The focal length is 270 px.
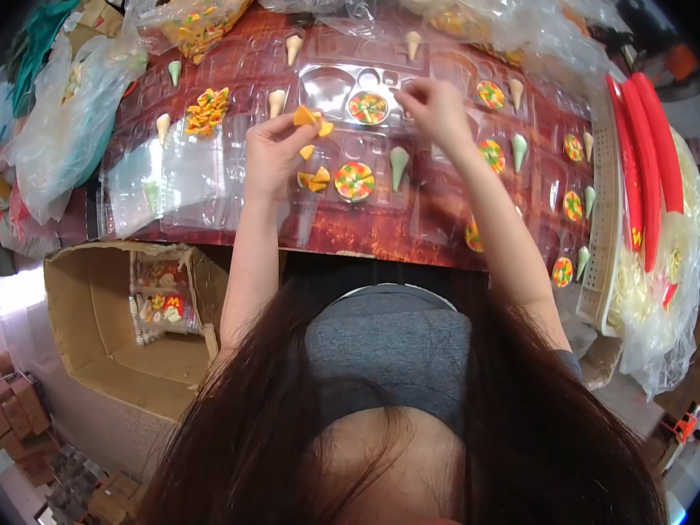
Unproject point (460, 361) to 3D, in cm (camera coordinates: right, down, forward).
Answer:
(9.0, 7.9, 19.6)

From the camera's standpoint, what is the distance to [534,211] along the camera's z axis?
0.39m

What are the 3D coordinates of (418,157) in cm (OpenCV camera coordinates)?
(10.5, -16.2, 38.4)

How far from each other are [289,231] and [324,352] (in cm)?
24.1

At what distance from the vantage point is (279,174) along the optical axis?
27.0cm

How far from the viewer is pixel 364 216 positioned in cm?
40.5

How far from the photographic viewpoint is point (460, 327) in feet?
0.72

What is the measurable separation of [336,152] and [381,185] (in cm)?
8.5

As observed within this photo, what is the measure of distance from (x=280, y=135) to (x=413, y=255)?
0.26 m

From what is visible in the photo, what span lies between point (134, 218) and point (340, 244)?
38.3 cm

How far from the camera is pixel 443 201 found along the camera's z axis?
1.324 feet

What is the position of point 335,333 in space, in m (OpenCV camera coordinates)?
(-0.013, 0.062, 0.230)

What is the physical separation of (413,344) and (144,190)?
1.600ft

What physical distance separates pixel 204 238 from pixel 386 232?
0.978 ft

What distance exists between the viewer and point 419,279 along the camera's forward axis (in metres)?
0.42

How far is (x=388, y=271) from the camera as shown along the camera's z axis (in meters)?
0.42

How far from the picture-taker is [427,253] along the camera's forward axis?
0.41 m

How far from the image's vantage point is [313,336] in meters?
0.23
